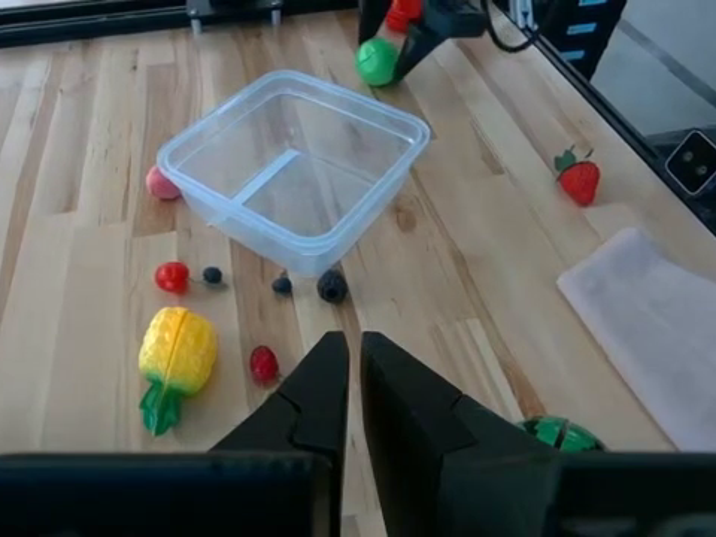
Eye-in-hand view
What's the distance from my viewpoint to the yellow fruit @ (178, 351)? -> ~29.5 centimeters
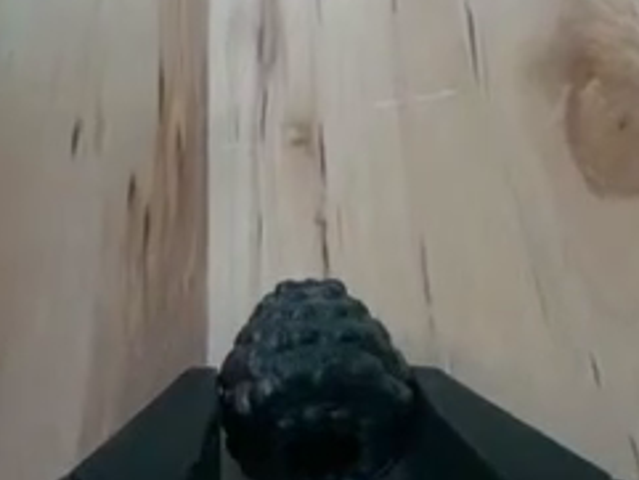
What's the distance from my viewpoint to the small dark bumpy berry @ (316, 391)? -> ~9.3 centimeters
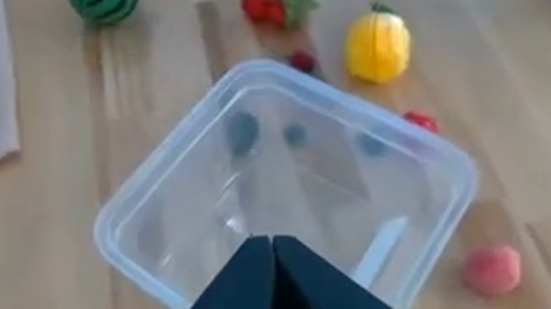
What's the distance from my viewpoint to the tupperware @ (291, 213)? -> ~40.3 centimeters
